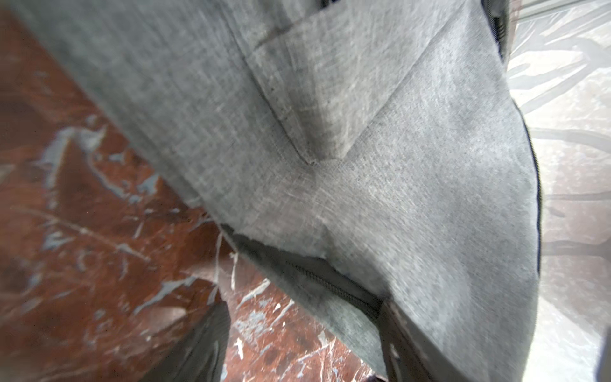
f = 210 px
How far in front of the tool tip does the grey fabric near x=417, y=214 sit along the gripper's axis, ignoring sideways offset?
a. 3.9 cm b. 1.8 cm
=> a
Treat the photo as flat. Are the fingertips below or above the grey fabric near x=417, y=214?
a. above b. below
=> b
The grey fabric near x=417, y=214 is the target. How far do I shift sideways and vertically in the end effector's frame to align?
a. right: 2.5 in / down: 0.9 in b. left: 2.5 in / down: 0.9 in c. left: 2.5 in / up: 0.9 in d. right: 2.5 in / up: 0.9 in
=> d
